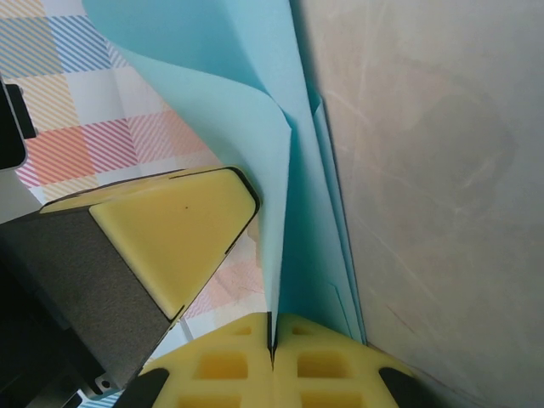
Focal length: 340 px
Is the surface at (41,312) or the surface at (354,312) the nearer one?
surface at (354,312)
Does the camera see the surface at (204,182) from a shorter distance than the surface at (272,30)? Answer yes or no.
No.
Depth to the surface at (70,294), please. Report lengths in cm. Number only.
9.0
